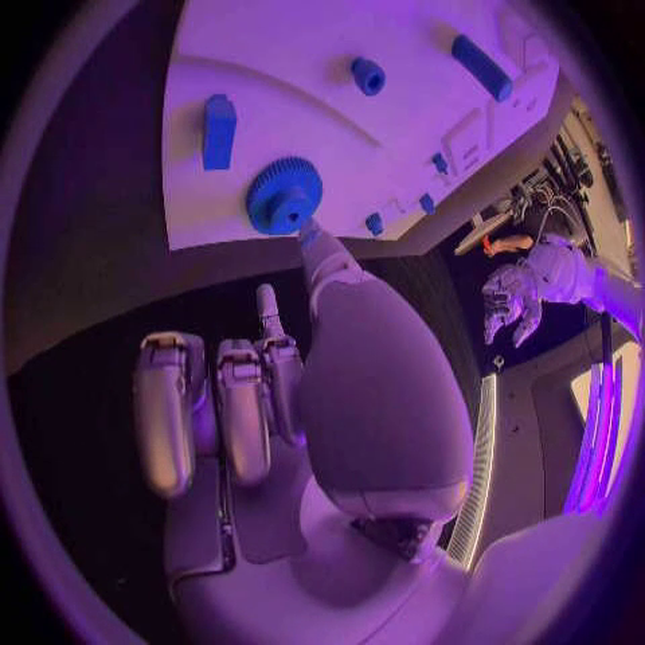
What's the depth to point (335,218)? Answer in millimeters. 195
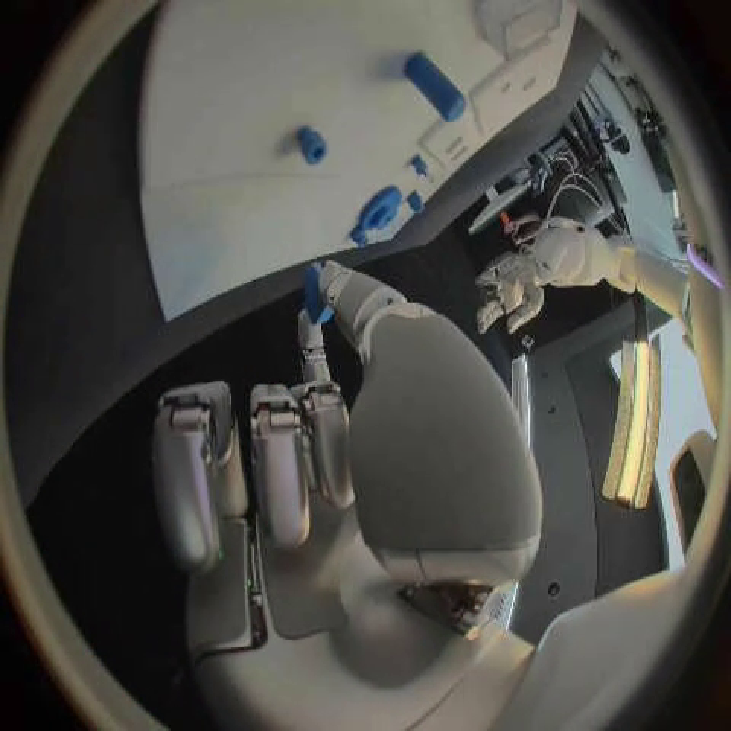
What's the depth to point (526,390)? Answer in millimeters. 1623
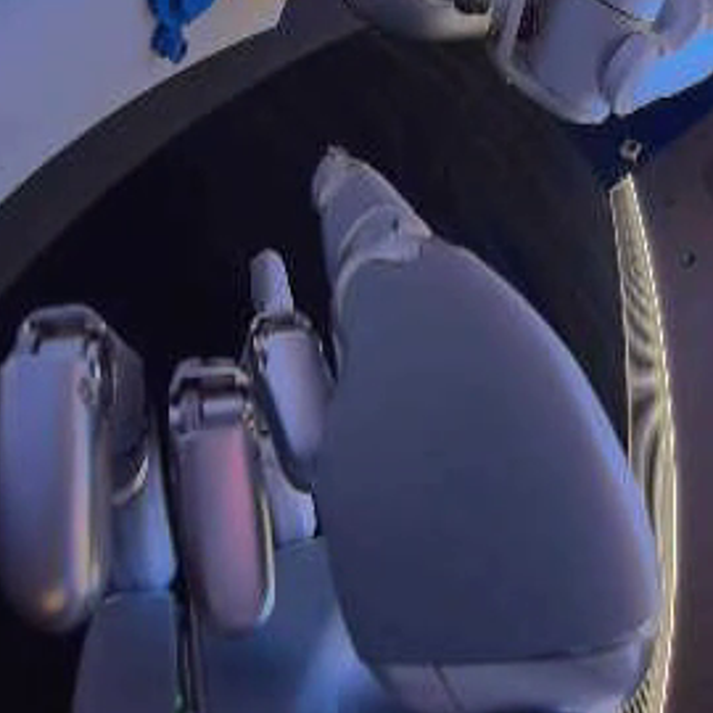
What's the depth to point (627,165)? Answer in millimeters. 1739
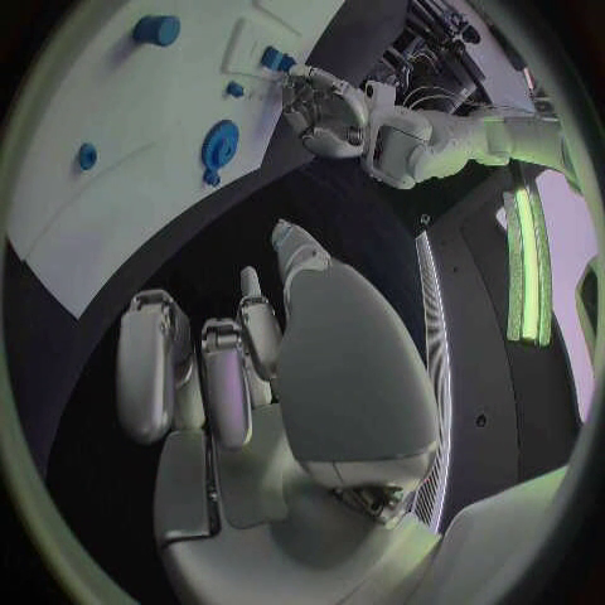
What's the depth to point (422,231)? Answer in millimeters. 1889
